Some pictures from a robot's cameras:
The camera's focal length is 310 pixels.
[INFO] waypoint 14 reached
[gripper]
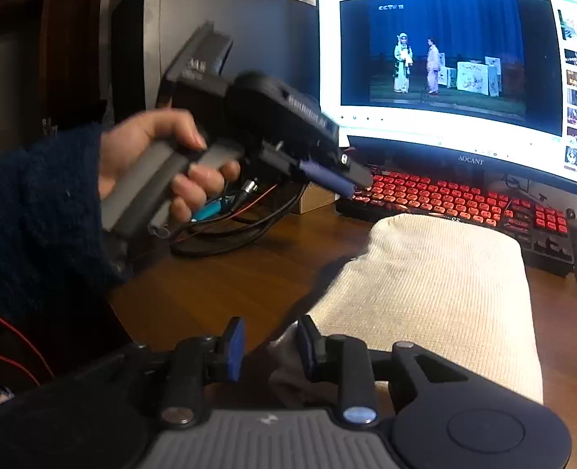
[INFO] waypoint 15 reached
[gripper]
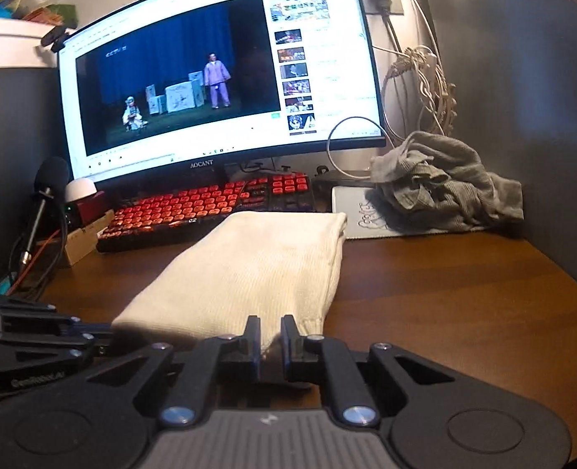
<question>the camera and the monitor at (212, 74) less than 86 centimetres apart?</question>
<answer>Yes</answer>
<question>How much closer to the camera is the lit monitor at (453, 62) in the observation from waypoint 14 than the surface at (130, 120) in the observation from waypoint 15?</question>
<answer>11.2 centimetres</answer>
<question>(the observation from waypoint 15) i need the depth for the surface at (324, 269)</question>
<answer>Approx. 19.1 centimetres</answer>
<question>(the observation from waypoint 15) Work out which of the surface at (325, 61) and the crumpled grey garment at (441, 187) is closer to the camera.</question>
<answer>The crumpled grey garment at (441, 187)</answer>
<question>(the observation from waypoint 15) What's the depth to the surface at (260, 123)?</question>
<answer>Approx. 47.8 centimetres</answer>
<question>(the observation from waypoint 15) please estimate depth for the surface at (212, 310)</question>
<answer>Approx. 16.2 centimetres</answer>
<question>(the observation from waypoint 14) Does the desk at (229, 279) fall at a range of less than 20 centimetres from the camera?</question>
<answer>No</answer>
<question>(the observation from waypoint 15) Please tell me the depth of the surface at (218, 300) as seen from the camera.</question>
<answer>Approx. 16.8 centimetres</answer>
